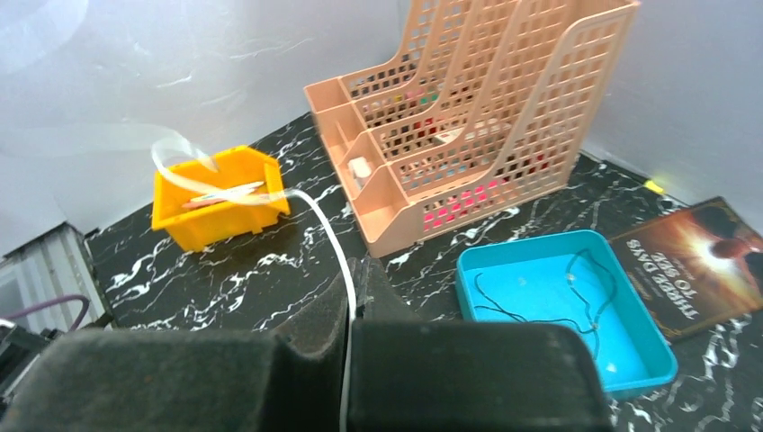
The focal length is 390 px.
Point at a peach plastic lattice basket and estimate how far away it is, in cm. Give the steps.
Location: (467, 135)
Endpoints: (329, 154), (621, 45)
Size in the image = √((621 − 329)² + (154 − 45)²) = 312 px
Actual size ≈ 44.3 cm
Distance = focal length × actual size / size in the image = 390 × 44.3 / 312 = 55.4 cm
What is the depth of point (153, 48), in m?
0.575
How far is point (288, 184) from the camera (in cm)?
66.1
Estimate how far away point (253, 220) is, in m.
0.579
